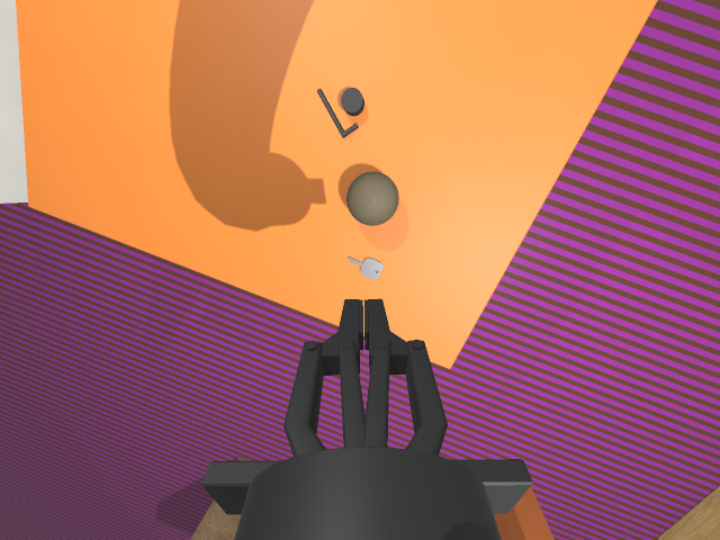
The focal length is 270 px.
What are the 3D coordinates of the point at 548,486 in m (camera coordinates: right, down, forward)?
(0.978, 1.124, 1.408)

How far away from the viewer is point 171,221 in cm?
36.6

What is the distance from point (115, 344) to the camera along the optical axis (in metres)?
1.53

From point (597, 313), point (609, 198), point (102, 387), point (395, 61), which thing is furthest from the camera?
point (102, 387)

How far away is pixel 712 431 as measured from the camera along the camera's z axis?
1.20m

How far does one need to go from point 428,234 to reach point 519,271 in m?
0.97

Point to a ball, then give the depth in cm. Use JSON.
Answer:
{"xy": [372, 198], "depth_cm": 26.7}

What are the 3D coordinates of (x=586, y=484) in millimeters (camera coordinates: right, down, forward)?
(1146, 1083, 1372)

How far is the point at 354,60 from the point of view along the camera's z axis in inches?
11.17

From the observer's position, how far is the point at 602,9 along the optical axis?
24.6 centimetres

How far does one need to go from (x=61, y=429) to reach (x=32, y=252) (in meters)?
1.25

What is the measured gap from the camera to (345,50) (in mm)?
282

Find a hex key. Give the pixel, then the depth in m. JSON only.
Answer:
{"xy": [334, 116], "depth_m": 0.298}

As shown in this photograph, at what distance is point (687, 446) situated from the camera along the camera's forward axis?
48.70 inches

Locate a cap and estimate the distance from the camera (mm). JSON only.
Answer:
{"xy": [352, 101], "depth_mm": 282}

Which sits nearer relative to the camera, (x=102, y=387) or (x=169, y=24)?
(x=169, y=24)

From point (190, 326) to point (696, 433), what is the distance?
244.0 cm

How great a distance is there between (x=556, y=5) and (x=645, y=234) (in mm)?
1172

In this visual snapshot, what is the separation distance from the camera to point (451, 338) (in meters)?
0.36

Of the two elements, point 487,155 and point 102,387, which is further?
point 102,387
